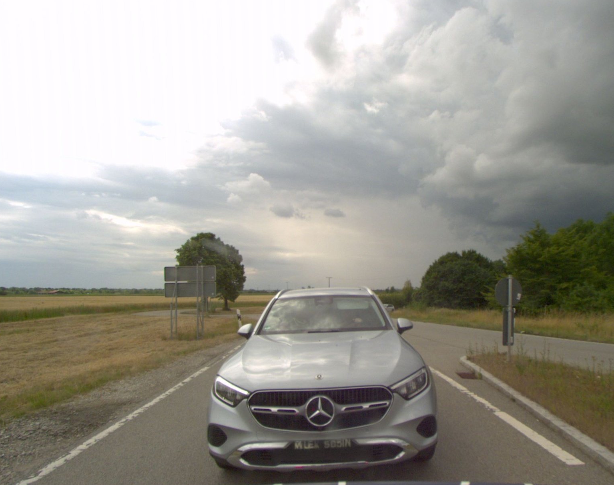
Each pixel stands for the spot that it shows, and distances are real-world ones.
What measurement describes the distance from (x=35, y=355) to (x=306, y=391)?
43.1ft

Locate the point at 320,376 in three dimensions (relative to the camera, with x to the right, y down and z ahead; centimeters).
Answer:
(12, 107, 280)

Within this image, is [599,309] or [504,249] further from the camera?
[504,249]

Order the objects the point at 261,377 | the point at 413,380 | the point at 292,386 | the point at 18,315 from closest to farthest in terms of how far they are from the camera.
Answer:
the point at 292,386, the point at 413,380, the point at 261,377, the point at 18,315

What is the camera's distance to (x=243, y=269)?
156 feet

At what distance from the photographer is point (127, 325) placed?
22.8 metres

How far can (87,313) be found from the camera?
34615mm

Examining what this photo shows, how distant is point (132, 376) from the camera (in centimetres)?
794

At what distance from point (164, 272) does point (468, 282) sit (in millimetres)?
33217

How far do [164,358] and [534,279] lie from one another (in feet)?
75.0

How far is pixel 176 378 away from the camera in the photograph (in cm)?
759

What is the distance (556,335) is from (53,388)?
51.0 feet

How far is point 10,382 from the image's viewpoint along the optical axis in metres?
7.98

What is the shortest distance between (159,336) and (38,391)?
9.50m

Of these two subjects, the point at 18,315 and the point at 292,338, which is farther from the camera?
the point at 18,315

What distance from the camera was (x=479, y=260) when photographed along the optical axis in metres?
47.6

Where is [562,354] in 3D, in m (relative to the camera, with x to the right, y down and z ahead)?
(7.11, 3.05, 9.08)

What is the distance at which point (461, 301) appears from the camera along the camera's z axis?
3845 centimetres

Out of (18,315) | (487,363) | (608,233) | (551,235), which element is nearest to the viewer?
(487,363)

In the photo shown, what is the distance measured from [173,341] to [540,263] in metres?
22.4

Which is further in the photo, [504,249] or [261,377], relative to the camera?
[504,249]

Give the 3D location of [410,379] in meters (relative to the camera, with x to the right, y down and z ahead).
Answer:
(0.84, 1.09, 2.72)

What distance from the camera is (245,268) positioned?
156 ft
